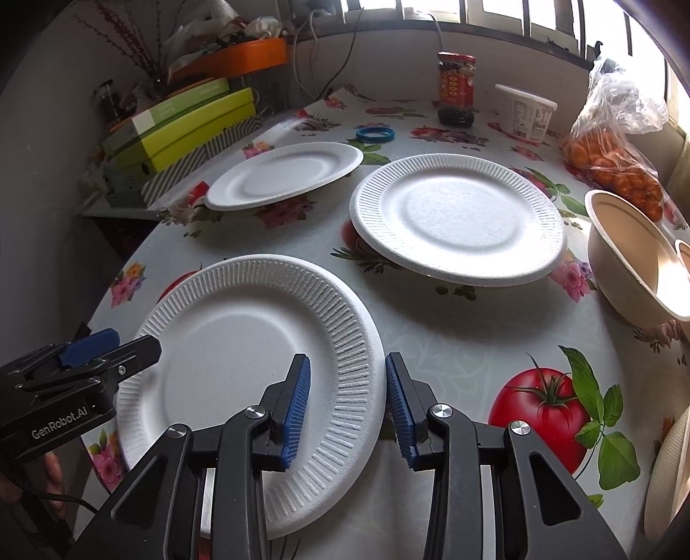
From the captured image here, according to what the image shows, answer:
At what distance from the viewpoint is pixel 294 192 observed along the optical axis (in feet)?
0.66

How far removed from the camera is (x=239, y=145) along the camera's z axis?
42.8 centimetres

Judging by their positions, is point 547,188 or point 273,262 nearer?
point 273,262

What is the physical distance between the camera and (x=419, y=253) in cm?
15.8

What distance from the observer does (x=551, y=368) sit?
11.1cm

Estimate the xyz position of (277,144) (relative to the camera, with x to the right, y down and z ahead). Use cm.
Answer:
(-10.3, -22.6, 35.2)

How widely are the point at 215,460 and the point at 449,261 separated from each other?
0.511ft

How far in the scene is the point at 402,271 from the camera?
0.551 feet

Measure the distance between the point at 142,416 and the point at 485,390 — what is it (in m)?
0.20

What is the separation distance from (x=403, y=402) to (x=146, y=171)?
1.605 feet

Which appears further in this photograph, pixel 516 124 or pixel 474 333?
pixel 516 124

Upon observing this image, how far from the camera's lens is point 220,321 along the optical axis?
0.524 ft

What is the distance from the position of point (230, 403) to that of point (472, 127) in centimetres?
50.9

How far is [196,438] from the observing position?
0.07m

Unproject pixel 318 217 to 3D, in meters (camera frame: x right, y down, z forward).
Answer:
(-0.022, -0.063, 0.216)

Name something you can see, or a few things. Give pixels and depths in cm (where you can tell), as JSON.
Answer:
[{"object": "sauce jar", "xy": [456, 88], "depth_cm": 30.3}, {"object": "white tub", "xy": [524, 112], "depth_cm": 28.0}, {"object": "beige bowl", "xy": [630, 259]}, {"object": "blue ring", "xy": [374, 134]}]

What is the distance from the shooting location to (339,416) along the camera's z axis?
111 millimetres

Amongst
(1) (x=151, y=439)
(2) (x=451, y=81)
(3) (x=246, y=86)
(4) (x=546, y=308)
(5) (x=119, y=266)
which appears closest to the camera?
(1) (x=151, y=439)
